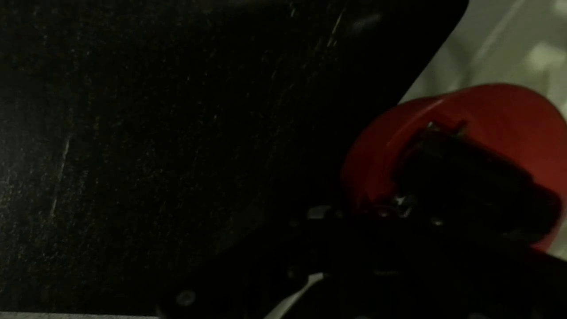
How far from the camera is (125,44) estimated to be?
8.43 inches

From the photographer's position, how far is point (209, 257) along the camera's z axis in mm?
304

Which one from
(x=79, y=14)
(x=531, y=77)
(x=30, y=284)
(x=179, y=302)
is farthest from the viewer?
(x=30, y=284)

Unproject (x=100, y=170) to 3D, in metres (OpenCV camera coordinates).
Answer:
(-0.137, 0.007, 0.241)

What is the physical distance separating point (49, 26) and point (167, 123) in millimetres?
89

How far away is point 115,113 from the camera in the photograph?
9.00 inches

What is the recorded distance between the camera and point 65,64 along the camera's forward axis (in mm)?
208

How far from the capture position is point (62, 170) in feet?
0.762

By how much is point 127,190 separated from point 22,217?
0.238 ft

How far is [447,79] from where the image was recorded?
0.714 ft

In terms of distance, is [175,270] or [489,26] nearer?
[489,26]

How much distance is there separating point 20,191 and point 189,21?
16.8 cm

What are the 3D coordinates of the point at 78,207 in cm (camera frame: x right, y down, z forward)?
(-15.7, 3.4, 24.6)

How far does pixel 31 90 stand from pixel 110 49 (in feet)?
0.180

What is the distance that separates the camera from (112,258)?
0.893 ft

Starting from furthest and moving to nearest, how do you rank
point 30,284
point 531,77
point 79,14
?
point 30,284 → point 531,77 → point 79,14

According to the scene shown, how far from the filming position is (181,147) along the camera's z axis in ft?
0.832

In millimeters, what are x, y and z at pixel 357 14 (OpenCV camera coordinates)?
(56, -116, 256)

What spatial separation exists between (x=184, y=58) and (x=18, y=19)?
3.72 inches

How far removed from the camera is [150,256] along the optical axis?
0.284 meters

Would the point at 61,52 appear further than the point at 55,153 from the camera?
No

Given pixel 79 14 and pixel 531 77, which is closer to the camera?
pixel 79 14

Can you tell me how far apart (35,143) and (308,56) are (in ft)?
0.669
